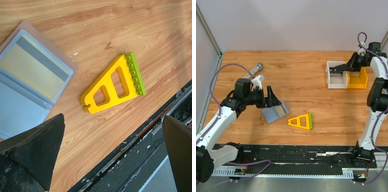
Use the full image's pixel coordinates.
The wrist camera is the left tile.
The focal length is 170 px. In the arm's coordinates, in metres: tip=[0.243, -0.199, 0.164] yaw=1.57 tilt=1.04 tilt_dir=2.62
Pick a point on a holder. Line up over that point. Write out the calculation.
Holder: pixel (114, 84)
Spot straight below the gripper: (50, 104)
Gap right in the image ≈ 0.136 m
Gap up in the image ≈ 0.036 m
Image right, in the arm's axes = (cos(yaw), sin(yaw)) = (cos(1.57), sin(1.57)) = (0.001, 1.000)
Image up, in the arm's axes = (-sin(yaw), cos(yaw)) = (-1.000, 0.001)
Move = gap right × image right + gap up × image up = 0.136 × (0.001, 1.000) + 0.036 × (-1.000, 0.001) = (-0.036, 0.136) m
Target = tip + move = (0.243, -0.199) + (-0.036, 0.136) = (0.207, -0.063) m
Distance to move = √((-0.036)² + 0.136²) = 0.141 m
Lined up to begin with (within 0.02 m)? 0.141 ≥ 0.02, so no
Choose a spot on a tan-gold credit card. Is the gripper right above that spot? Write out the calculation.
Tan-gold credit card: pixel (32, 70)
Spot straight below the gripper: (50, 104)
Gap right in the image ≈ -0.027 m
Gap up in the image ≈ 0.050 m
Image right, in the arm's axes = (cos(yaw), sin(yaw)) = (cos(1.57), sin(1.57)) = (0.001, 1.000)
Image up, in the arm's axes = (-sin(yaw), cos(yaw)) = (-1.000, 0.001)
Move = gap right × image right + gap up × image up = -0.027 × (0.001, 1.000) + 0.050 × (-1.000, 0.001) = (-0.050, -0.027) m
Target = tip + move = (0.243, -0.199) + (-0.050, -0.027) = (0.193, -0.226) m
Distance to move = √((-0.050)² + (-0.027)²) = 0.057 m
Lined up (within 0.02 m)? 0.057 ≥ 0.02, so no
